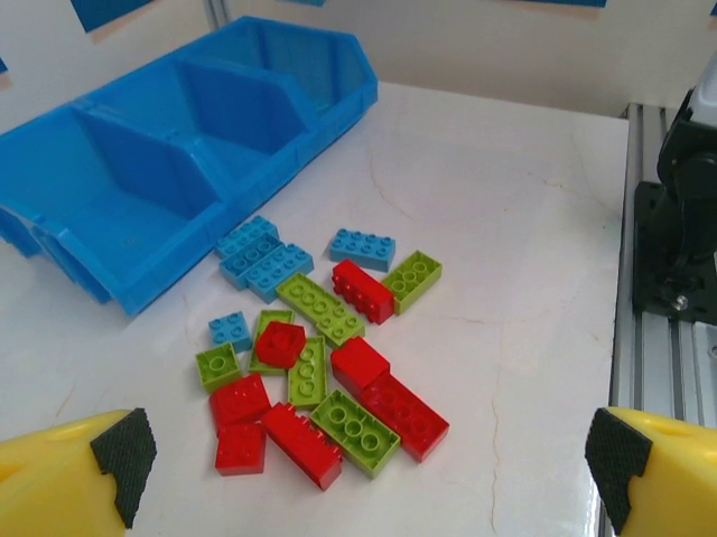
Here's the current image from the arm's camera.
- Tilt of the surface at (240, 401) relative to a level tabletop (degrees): 2°
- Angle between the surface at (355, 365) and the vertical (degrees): 89°
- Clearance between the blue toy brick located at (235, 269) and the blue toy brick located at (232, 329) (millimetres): 40 mm
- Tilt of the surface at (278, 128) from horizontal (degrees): 89°
